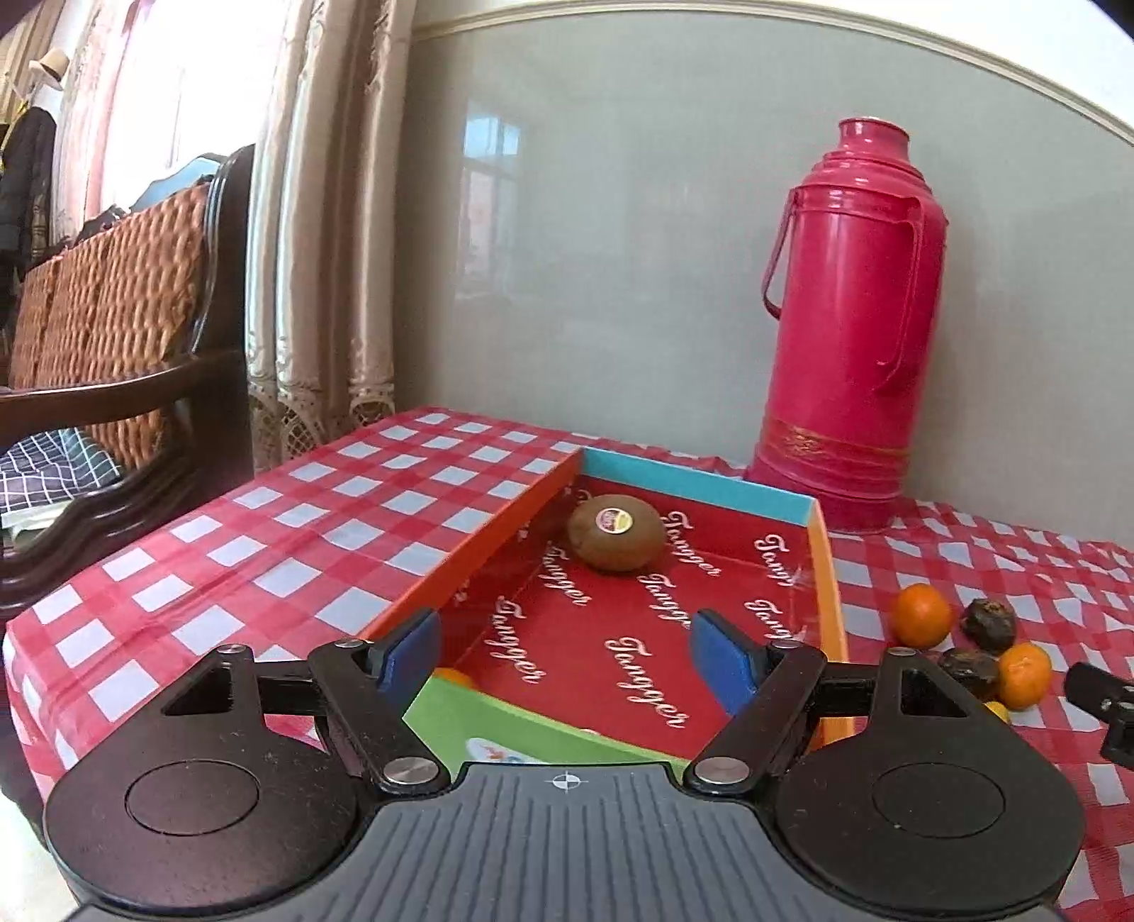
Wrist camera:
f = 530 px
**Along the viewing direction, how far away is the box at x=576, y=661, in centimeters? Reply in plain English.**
Seen from the camera, the box at x=576, y=661 lies at a depth of 25.3cm.

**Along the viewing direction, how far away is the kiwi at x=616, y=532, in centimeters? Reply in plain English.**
Seen from the camera, the kiwi at x=616, y=532 lies at a depth of 31.0cm.

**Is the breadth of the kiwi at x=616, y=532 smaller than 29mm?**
nope

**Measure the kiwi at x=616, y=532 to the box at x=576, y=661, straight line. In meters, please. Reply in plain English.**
Straight-line distance, the kiwi at x=616, y=532 to the box at x=576, y=661: 0.086m.

